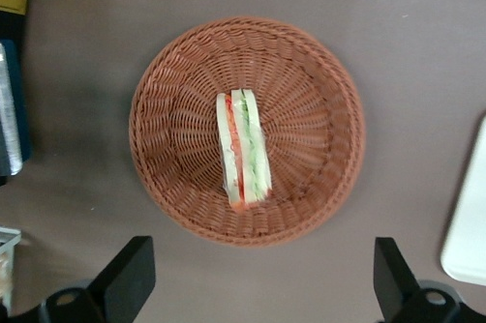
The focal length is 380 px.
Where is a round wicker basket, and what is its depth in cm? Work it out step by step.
Pixel: (312, 69)
Edges: (130, 132), (364, 132)
Size in pixels = 364 - 130 = 234 px
Actual size: about 29.0 cm
Depth = focal length * actual size / size in pixels = 380 * 29.0 / 234 = 47.1 cm
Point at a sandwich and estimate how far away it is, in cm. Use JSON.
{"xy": [244, 148], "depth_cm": 44.4}
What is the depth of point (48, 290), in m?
0.56
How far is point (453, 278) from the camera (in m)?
0.56
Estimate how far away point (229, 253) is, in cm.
55.0
